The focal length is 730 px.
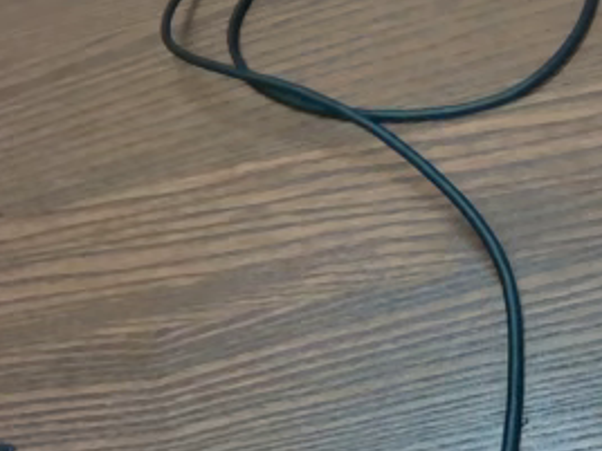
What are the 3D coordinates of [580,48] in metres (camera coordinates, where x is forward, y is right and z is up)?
(0.287, 0.114, 0.072)

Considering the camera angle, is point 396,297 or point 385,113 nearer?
point 396,297

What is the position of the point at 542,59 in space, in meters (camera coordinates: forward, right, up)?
(0.290, 0.099, 0.068)

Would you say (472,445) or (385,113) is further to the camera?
(385,113)

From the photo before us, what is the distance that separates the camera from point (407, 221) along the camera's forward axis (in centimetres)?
26.3

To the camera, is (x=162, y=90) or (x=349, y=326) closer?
(x=349, y=326)

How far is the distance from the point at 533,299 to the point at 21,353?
0.188 meters

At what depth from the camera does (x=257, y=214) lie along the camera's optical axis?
28.7 centimetres

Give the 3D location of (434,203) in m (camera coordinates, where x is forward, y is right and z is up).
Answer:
(0.263, 0.049, 0.008)

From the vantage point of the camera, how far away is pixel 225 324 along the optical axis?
260mm

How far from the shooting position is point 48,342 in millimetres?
282

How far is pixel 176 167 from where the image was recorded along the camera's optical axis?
1.048 ft

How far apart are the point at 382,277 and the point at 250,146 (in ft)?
0.307

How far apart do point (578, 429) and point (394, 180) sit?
115mm

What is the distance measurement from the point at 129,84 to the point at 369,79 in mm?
125

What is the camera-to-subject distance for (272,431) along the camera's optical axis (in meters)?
0.230

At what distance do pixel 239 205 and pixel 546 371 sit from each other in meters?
0.137

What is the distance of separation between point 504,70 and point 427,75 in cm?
3.2

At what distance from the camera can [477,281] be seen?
9.39 inches

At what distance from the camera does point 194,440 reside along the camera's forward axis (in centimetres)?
23.7

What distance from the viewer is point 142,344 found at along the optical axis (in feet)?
0.875

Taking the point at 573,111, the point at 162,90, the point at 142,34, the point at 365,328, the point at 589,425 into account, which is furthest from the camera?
the point at 142,34

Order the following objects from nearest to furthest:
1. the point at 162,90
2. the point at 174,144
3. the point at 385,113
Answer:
the point at 385,113, the point at 174,144, the point at 162,90
